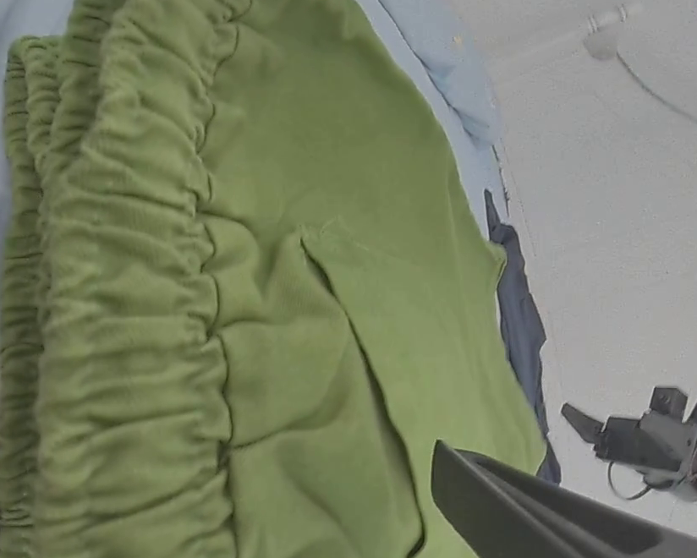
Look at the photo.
What distance is point column 456, row 55 from the camera at in cm? Format: JSON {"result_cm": 67}
Where along the depth axis is point column 633, row 209, counting from the camera in cm? Format: JSON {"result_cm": 99}
Please compare point column 537, row 24 and point column 603, row 253 and say which is nearer to the camera. Format: JSON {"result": "point column 603, row 253"}
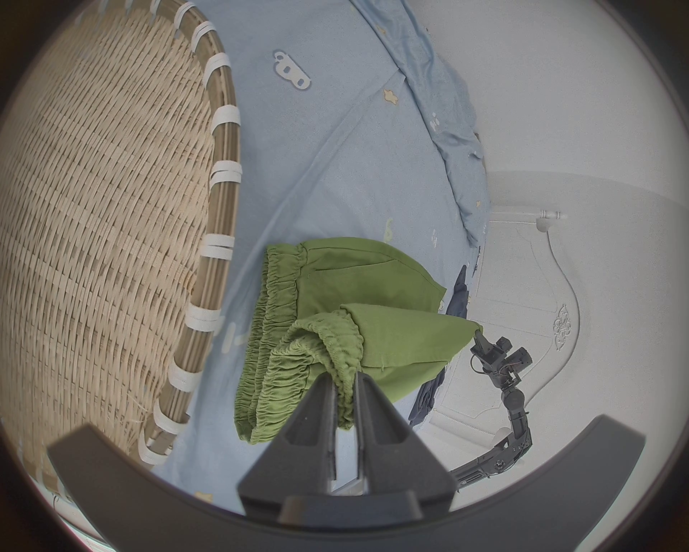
What distance is point column 509, row 293 from the camera at in cm? Format: JSON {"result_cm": 82}
Where along the depth axis is point column 422, row 205, counting from the camera in cm? Format: JSON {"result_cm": 34}
Please compare point column 459, row 248 and point column 233, row 322 and say which is nearer to the camera. Format: JSON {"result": "point column 233, row 322"}
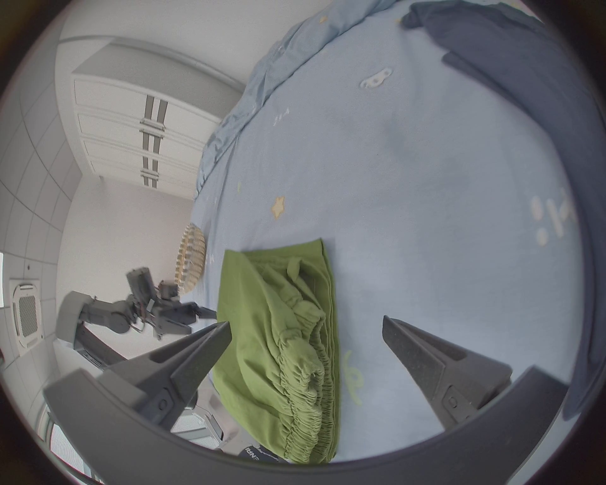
What distance is point column 214, row 148 from the camera at in cm? Format: JSON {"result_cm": 72}
Where along the depth axis is point column 356, row 342, counting from the camera in cm? Format: JSON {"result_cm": 13}
Please compare point column 315, row 199 and point column 263, row 110 and say which is nearer to the camera. Format: JSON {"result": "point column 315, row 199"}
